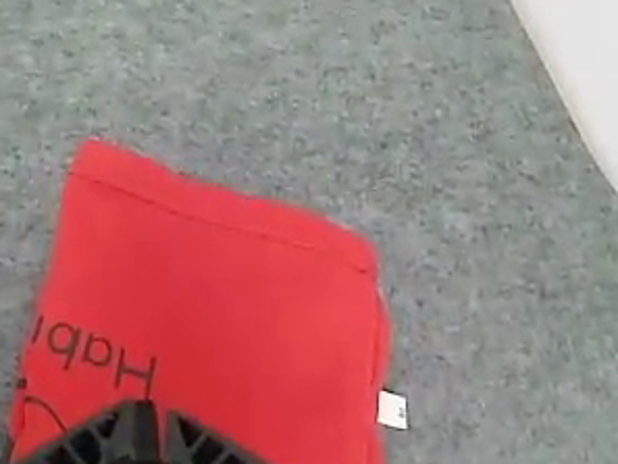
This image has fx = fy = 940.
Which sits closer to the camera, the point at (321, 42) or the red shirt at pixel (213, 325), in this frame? The red shirt at pixel (213, 325).
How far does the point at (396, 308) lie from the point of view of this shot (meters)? Approximately 0.45 m.
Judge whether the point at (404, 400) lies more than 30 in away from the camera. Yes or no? No.
